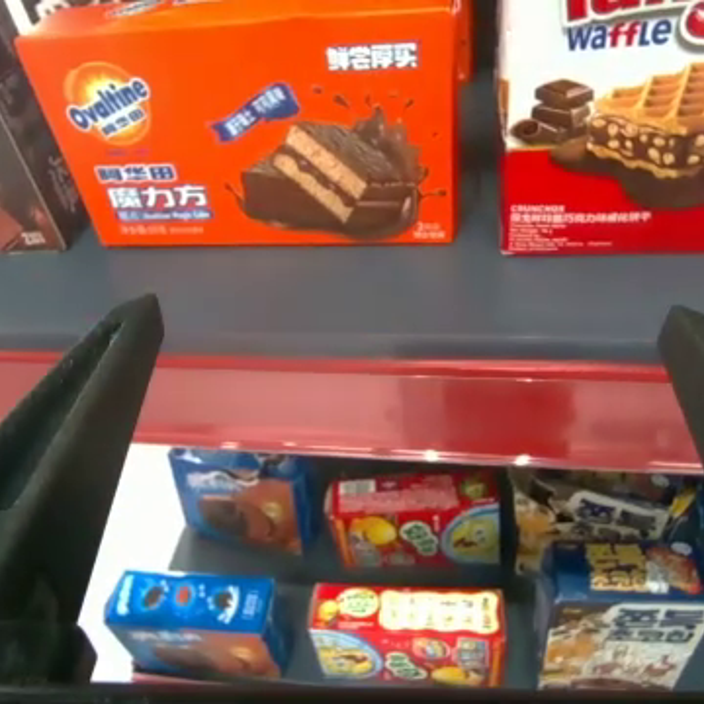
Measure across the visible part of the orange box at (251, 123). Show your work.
Actual size ≈ 17.4 cm
Edge pixels: (49, 123), (454, 123)
Apparent size = 454 - 49 = 405 px
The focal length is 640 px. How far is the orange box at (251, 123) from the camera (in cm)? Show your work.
Depth = focal length · actual size / apparent size = 640 · 17.4 / 405 = 27.5 cm
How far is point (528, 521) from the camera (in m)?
0.53
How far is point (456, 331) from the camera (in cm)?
24.7
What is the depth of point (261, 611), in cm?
51.3
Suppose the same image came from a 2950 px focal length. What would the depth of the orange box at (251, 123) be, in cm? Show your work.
Depth = focal length · actual size / apparent size = 2950 · 17.4 / 405 = 126.7 cm
